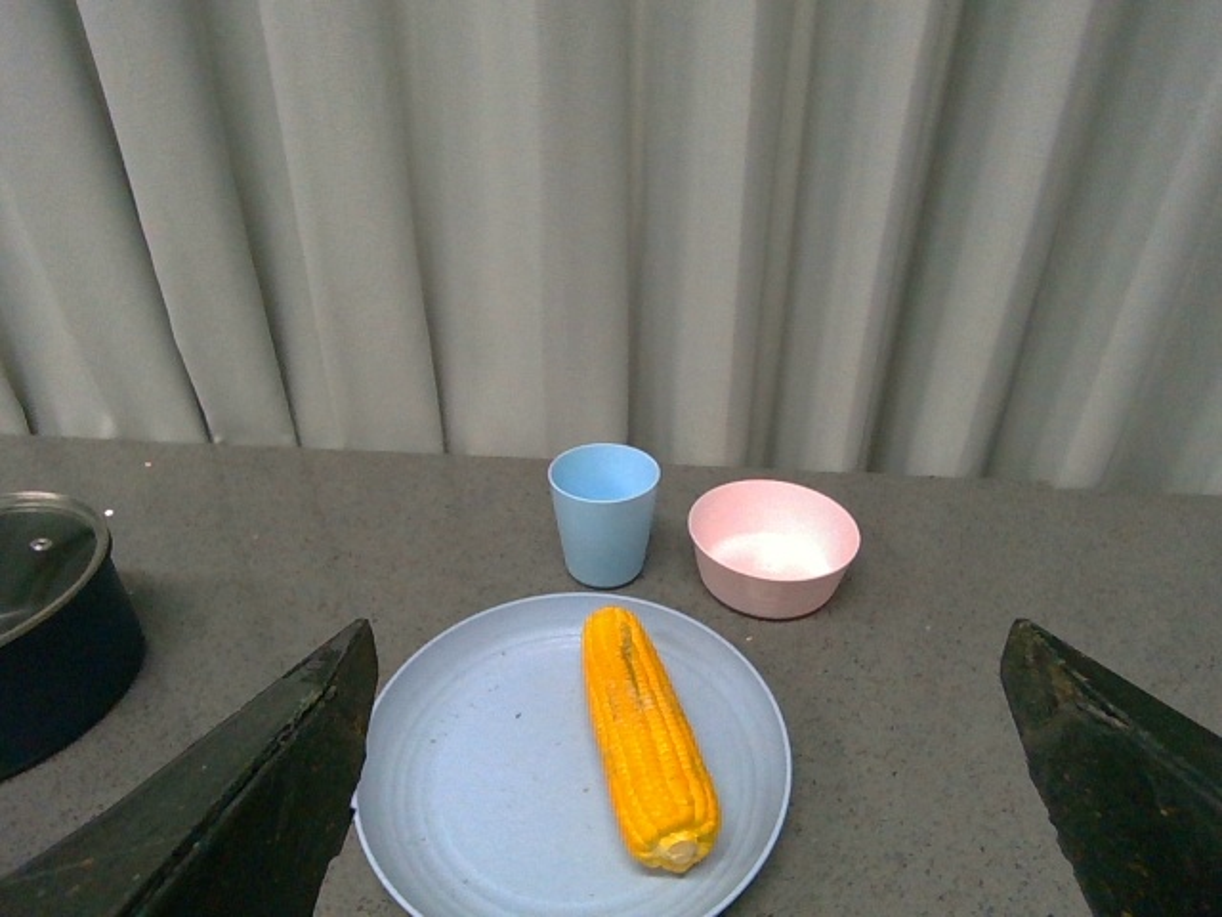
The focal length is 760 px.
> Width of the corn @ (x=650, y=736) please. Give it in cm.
That'd be about 4.7 cm.
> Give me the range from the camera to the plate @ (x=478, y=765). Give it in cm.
It's about 41.5 cm away.
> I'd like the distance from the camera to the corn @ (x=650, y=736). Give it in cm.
Close to 37.3 cm.
